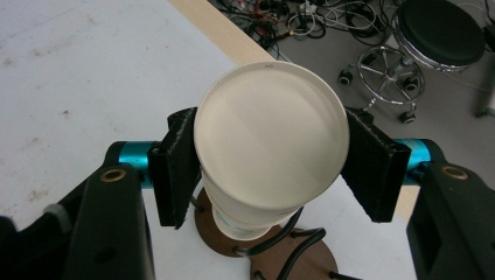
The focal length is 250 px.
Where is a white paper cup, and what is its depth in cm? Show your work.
Location: (272, 128)
Endpoints: (199, 159), (347, 125)
Span in the image = sqrt((347 - 199)**2 + (159 - 125)**2) = 152 px
Actual span ~ 5.6 cm
Depth = focal length * actual span / span in the image = 250 * 5.6 / 152 = 9.2 cm
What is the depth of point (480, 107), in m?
1.313
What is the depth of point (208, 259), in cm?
30.3
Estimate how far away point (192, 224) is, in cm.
31.6
